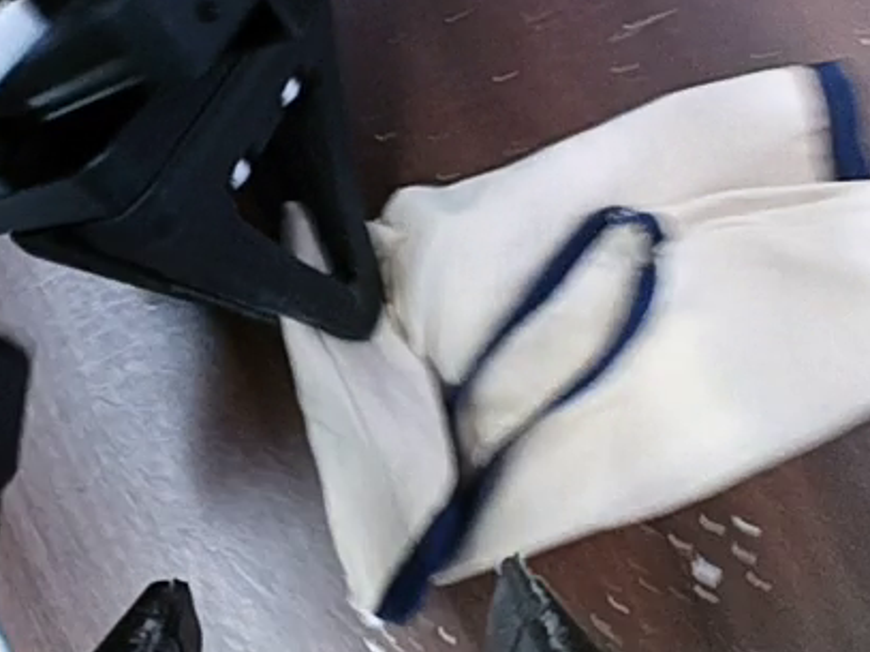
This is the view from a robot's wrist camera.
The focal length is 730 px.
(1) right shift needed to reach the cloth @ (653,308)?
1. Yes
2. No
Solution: 1. Yes
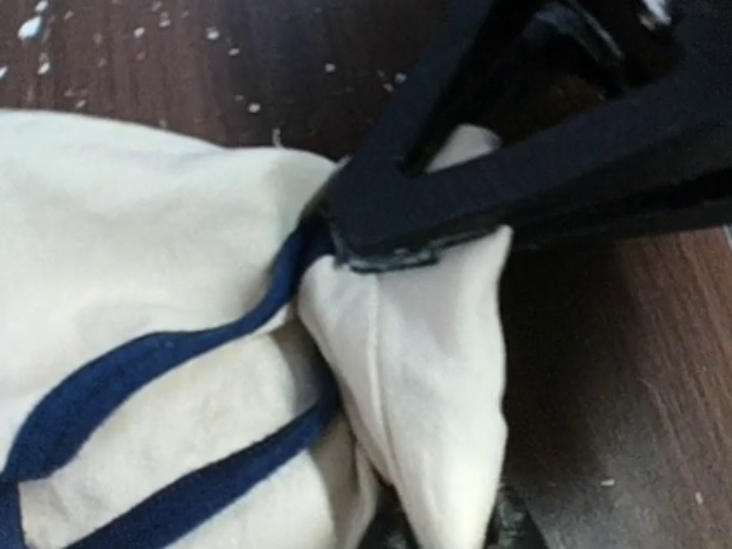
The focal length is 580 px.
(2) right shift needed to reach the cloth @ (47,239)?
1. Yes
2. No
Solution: 2. No
